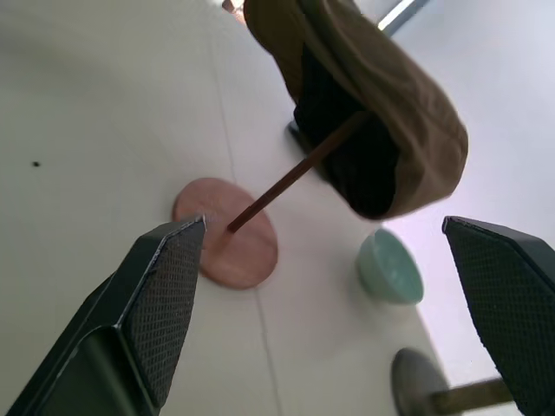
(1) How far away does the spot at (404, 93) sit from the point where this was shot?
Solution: 22.4 centimetres.
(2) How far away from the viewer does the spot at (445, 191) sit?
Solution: 26.0 centimetres.
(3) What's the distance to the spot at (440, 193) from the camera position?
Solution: 25.8 centimetres.
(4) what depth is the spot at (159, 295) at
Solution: 7.0 centimetres.
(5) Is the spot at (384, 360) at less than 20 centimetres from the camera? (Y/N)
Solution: N.
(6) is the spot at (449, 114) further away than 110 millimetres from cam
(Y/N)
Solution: Y.
